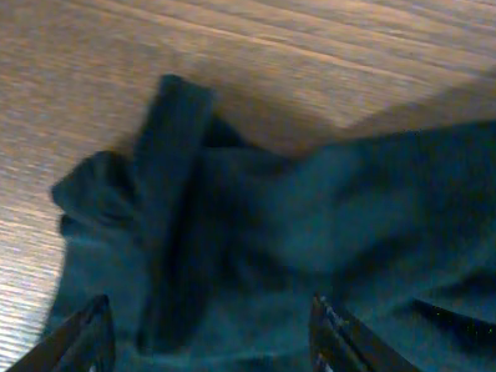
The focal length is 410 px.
what correction lines the end effector up with the dark green garment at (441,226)? horizontal and vertical
A) left: 7.2 cm, then up: 0.2 cm B) right: 7.2 cm, then up: 0.2 cm
Answer: B
Quick check: fingertips to the dark green garment, along the approach axis, how far?
A) 3.4 cm B) 1.7 cm
Answer: A
